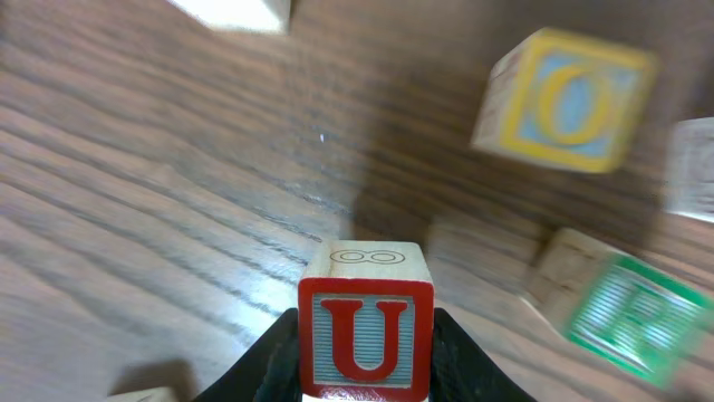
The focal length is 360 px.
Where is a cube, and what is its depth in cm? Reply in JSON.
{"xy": [365, 288], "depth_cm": 7.8}
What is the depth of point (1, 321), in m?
0.148
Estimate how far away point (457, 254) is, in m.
0.127
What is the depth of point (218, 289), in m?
0.138
